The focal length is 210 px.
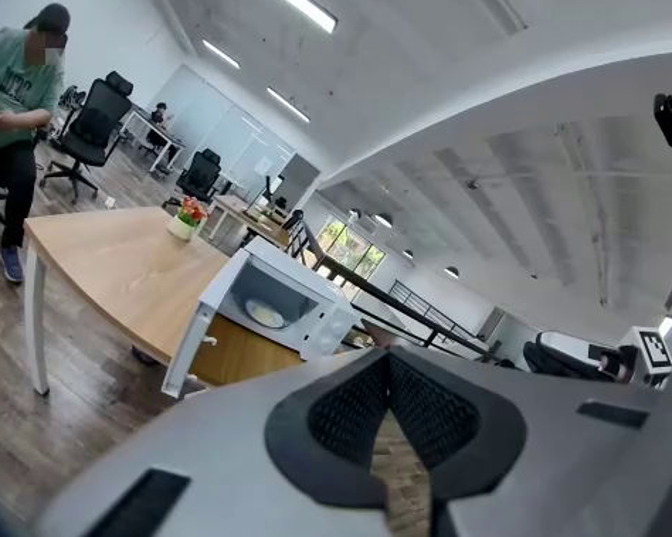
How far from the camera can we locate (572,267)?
288.3 cm

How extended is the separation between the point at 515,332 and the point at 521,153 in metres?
5.947

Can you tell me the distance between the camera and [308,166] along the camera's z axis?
5.595m

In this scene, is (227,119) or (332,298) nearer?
(332,298)

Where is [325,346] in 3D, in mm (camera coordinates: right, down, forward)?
(-42, 275, 758)

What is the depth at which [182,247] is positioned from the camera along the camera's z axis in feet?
2.942

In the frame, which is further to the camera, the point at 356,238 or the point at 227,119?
the point at 356,238

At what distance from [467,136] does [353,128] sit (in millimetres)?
4308

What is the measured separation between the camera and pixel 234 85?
4.151m

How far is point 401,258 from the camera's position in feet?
23.997

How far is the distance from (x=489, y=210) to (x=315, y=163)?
177.77 inches

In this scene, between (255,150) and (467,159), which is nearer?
(467,159)

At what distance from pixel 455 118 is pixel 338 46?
310.1cm

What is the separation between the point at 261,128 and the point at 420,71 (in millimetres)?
4229

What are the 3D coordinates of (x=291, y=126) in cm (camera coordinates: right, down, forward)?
(-129.2, -358.4, 486.4)

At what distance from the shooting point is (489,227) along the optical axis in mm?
4176

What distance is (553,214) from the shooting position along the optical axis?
91.36 inches

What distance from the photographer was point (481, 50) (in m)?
1.165

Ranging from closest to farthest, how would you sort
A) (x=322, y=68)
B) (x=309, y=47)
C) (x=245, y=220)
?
1. (x=245, y=220)
2. (x=309, y=47)
3. (x=322, y=68)

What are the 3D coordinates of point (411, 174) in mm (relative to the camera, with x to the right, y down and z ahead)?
(1787, -2263, 4613)

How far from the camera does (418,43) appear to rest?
157.2cm

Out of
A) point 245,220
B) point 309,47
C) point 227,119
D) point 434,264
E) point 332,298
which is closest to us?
point 332,298

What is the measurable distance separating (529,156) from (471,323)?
18.068ft
